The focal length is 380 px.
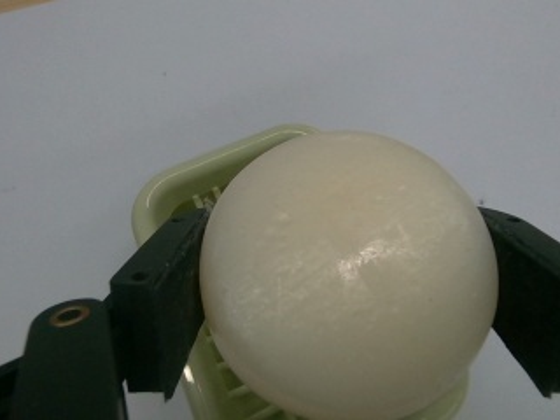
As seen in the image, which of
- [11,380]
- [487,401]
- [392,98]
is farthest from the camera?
[392,98]

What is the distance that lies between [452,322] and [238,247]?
4.4cm

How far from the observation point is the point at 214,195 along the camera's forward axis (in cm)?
15.7

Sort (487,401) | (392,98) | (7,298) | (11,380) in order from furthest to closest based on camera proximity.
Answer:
(392,98) → (7,298) → (487,401) → (11,380)

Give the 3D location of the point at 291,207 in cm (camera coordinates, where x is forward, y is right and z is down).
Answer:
(7.6, 0.2, -0.1)

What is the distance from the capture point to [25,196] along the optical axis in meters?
0.185

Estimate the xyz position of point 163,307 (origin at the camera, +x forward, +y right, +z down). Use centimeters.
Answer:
(7.0, -2.1, 1.8)

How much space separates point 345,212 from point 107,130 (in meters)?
0.166

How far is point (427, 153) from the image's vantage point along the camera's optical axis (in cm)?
18.3

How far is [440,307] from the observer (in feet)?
0.227

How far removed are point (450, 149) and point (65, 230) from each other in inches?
7.29

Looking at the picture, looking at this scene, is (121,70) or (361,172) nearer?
(361,172)

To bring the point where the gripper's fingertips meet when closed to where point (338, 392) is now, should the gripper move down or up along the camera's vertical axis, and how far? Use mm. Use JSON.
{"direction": "down", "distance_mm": 25}

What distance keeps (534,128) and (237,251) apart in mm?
183

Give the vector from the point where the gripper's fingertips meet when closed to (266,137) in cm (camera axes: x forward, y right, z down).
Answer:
(4.0, -2.1, -3.7)

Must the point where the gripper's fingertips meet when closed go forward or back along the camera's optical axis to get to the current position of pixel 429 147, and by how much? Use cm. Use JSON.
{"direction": "forward", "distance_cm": 7.1}

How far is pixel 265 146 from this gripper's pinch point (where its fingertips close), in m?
0.057

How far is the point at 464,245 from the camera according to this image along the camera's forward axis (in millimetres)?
74

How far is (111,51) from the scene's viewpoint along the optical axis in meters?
0.223

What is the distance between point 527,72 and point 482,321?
188 millimetres

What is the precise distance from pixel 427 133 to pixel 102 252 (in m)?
0.164

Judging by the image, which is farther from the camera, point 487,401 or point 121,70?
point 121,70

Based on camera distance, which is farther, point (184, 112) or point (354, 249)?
point (184, 112)

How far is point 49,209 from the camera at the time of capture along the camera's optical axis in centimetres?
18.1

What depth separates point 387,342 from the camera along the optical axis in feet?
0.221

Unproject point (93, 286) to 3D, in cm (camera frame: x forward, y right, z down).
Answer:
(16.4, -7.8, 3.2)

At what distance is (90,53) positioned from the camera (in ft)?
0.732
